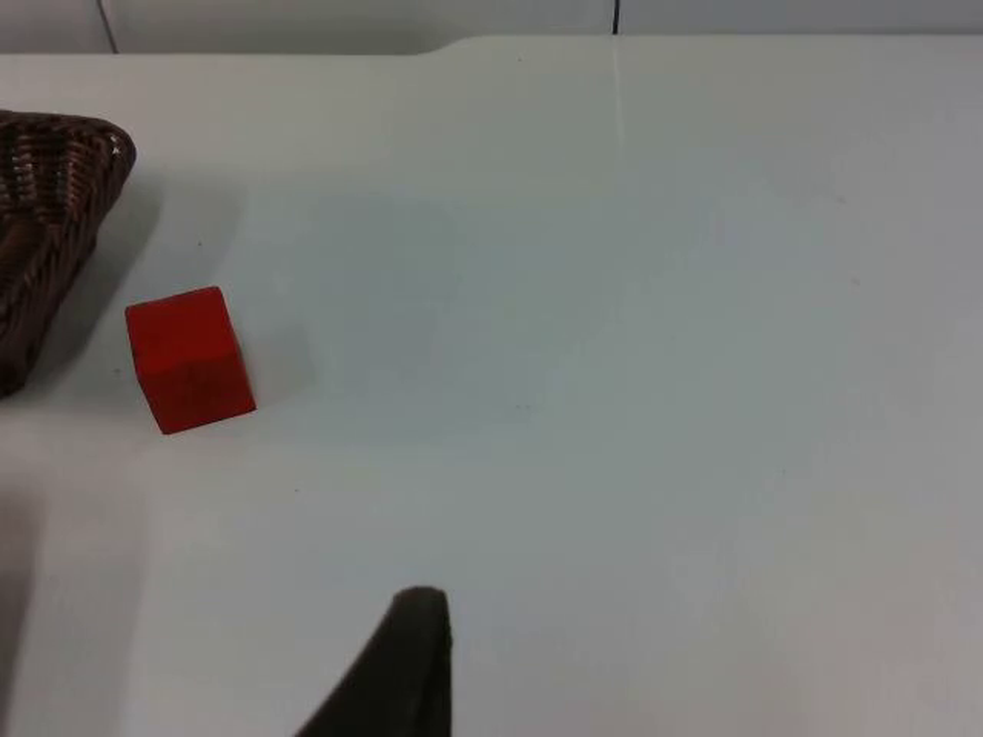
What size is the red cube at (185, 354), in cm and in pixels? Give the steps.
Real span ≈ 6.6 cm
Endpoints: (170, 298), (205, 422)
Span in the image = √((205 − 170)² + (422 − 298)²) = 129 px
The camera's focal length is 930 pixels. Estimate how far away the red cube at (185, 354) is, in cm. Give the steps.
Depth = focal length × real span ÷ span in the image = 930 × 6.6 ÷ 129 = 47.6 cm
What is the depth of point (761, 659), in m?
0.403
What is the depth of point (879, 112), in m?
0.662
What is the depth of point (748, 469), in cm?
46.8
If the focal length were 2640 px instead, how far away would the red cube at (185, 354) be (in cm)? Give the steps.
Depth = focal length × real span ÷ span in the image = 2640 × 6.6 ÷ 129 = 135.1 cm
